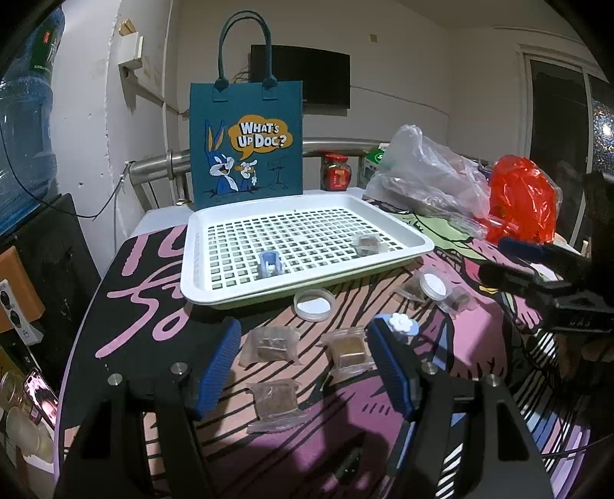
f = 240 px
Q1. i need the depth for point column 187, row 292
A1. 7.8 inches.

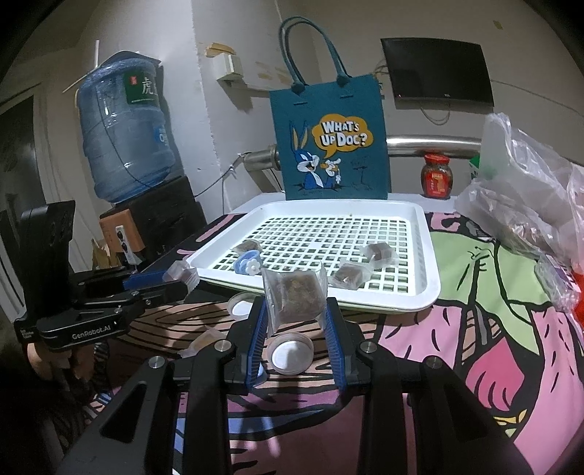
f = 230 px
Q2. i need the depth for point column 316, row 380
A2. 6.2 inches.

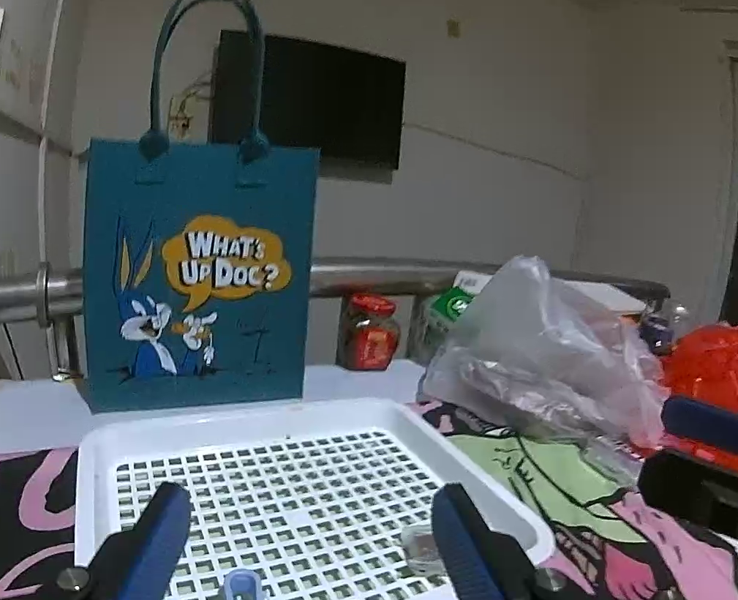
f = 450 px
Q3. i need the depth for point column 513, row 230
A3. 92.7 inches.

